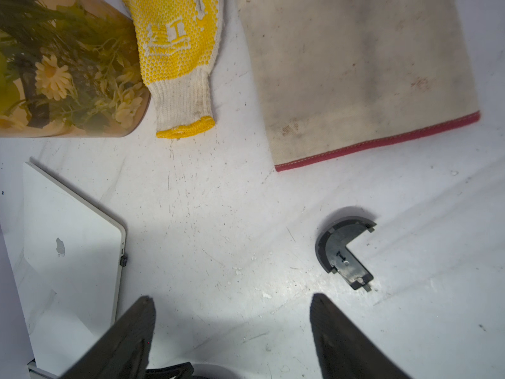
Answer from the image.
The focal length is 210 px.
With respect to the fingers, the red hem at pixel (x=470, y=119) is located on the right.
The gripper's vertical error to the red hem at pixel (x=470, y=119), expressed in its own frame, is 6 cm up.
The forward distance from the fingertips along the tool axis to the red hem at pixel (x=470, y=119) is 7 cm.
